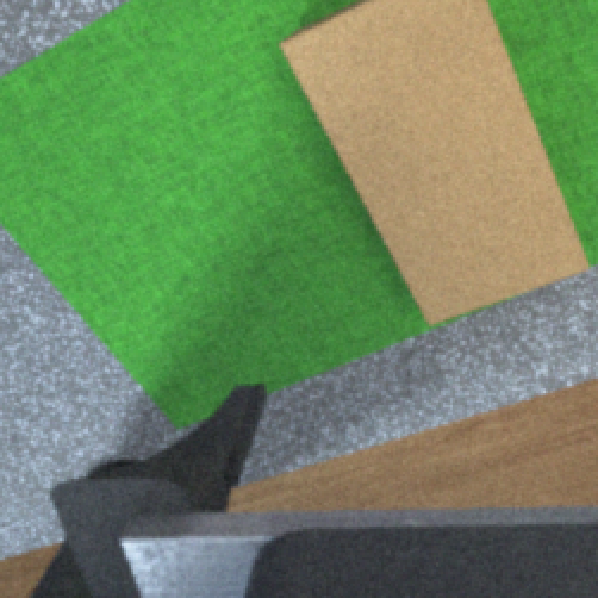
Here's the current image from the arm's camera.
> What's the distance to the point at column 110, row 196 from the camera position? Tell me briefly.
14.6 inches from the camera.
> Tell me the distance from the viewpoint to the point at column 568, row 368. Answer in a sentence.
The depth is 14.5 inches.
> From the camera's point of view, how much farther is the point at column 506, row 482 than the point at column 572, row 325? Answer in a sentence.
I'd say 39.0 inches.
> the depth at the box at column 439, row 139? Tell me briefly.
10.9 inches from the camera.
